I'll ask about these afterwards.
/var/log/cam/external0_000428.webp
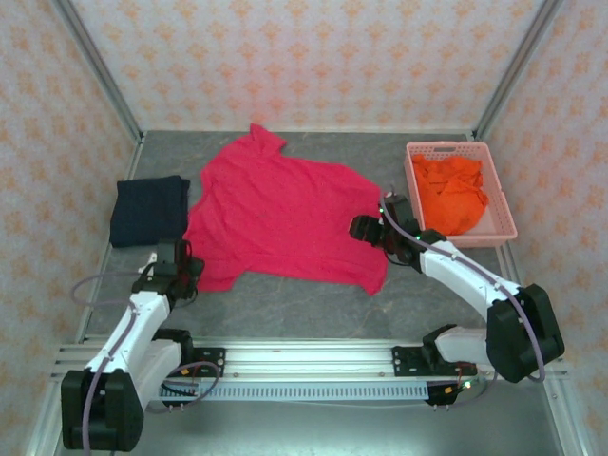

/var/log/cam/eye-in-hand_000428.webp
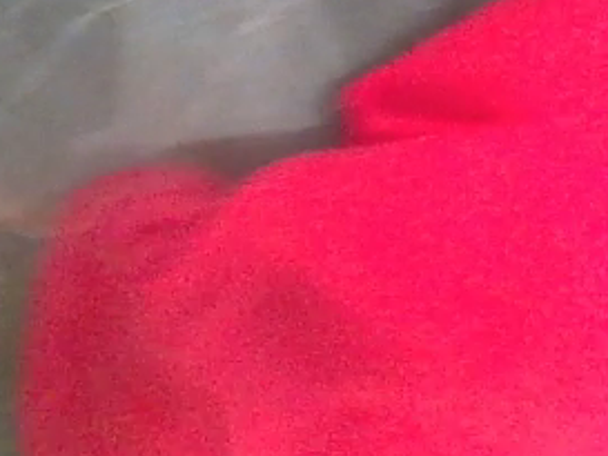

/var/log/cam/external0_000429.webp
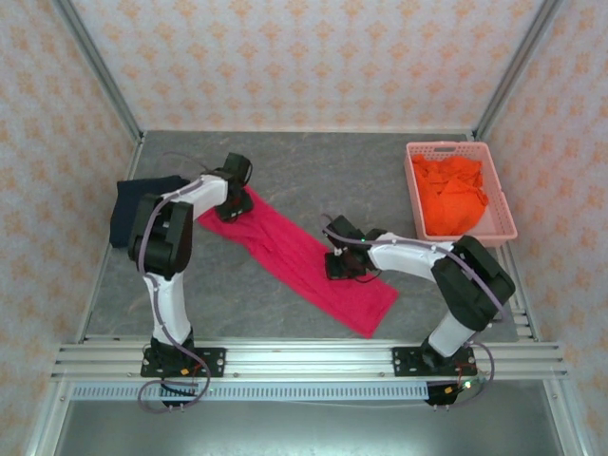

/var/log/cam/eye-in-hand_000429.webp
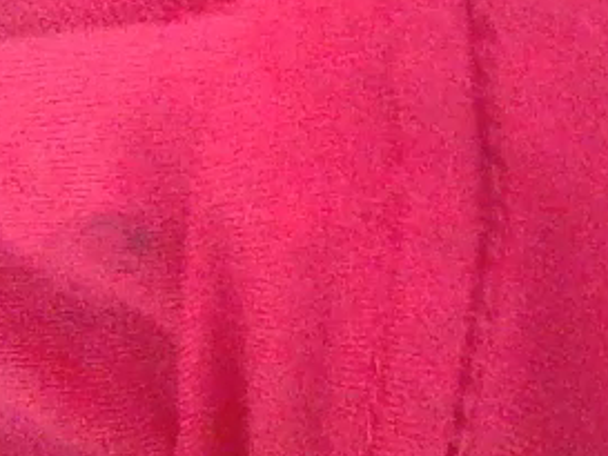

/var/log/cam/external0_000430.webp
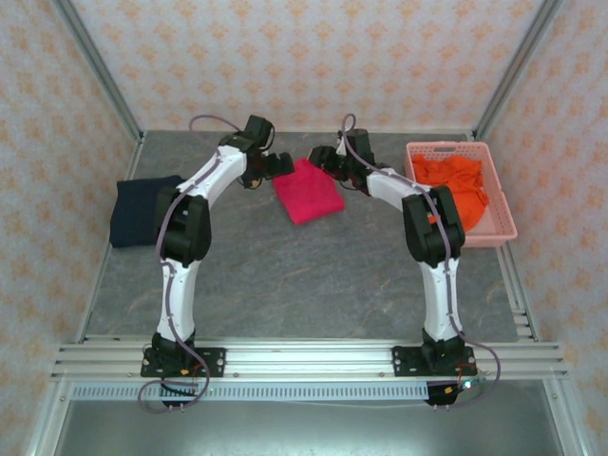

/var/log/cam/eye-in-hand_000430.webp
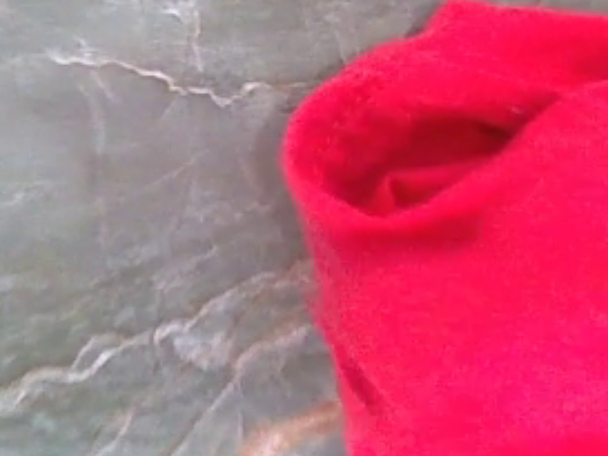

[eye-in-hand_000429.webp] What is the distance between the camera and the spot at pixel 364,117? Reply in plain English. It's roughly 7.0 cm from the lens.
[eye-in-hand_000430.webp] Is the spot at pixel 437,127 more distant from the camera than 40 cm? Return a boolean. False
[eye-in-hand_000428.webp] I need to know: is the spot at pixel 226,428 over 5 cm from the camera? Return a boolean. True
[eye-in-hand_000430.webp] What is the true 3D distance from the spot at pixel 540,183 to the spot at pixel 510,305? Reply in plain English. Somewhere around 2.0 cm.
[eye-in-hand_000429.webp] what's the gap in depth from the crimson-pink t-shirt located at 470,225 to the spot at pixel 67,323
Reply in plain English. Roughly 2.5 cm farther from the camera.
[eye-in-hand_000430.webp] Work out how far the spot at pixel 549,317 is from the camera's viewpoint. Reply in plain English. Close to 13.3 cm.
